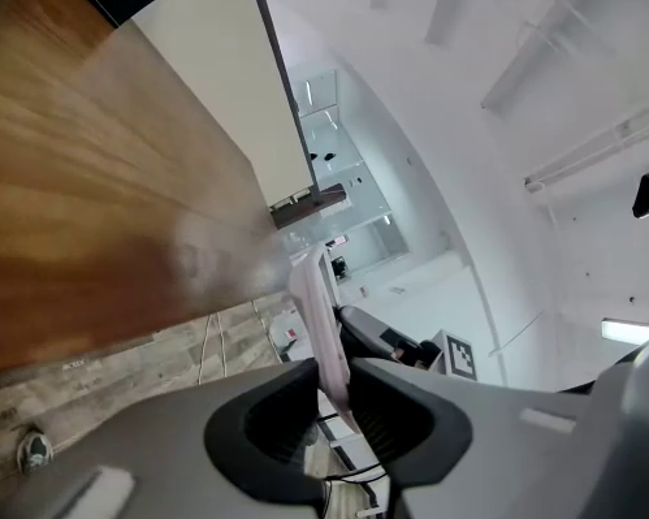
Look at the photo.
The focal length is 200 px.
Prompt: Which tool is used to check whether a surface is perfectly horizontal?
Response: a spirit level

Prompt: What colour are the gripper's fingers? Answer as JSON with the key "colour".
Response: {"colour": "black"}

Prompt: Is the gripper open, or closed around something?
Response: closed around something

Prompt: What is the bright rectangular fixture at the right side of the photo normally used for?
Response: lighting the room

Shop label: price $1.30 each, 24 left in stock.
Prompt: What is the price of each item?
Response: $1.30

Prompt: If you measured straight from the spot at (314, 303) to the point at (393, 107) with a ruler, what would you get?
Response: Close to 2.83 m.

